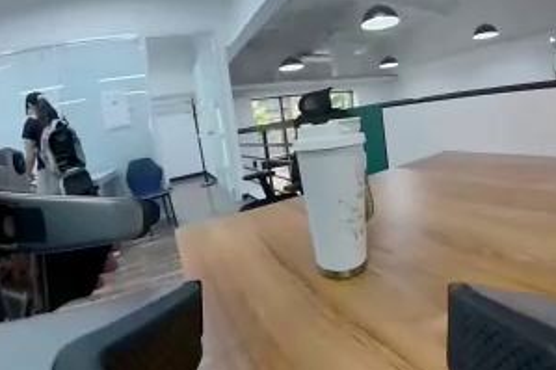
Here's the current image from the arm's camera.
For a two-finger grasp, how wide is the cup, in inches? Just the number.
3.1
